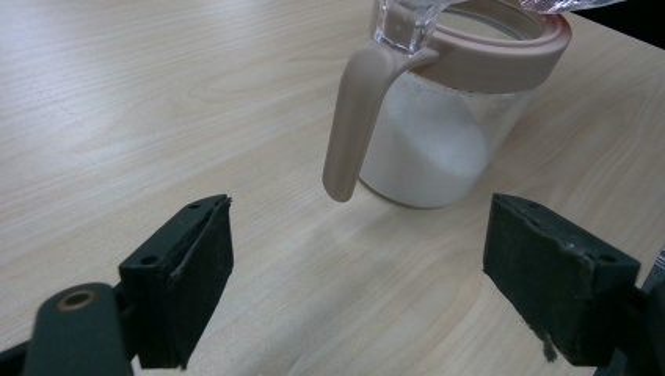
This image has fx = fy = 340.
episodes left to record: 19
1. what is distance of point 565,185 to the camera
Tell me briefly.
21.7 cm from the camera.
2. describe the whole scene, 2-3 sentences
Close view of a light wood-grain surface, with a dark gripper finger at lower left and another at right. Near the top, right of center, is a clear container with a beige-pink rim and handle, holding white granular material. Something clear and shiny is partly visible above it at the top edge.
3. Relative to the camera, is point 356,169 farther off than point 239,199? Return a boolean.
False
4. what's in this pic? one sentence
A clear jar with a beige-pink rim and handle, partly filled with white granular stuff, sits on a light wood-grain surface beyond two dark gripper fingers.
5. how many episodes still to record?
There are 19 episodes left to record.
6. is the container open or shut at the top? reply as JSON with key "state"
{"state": "open"}
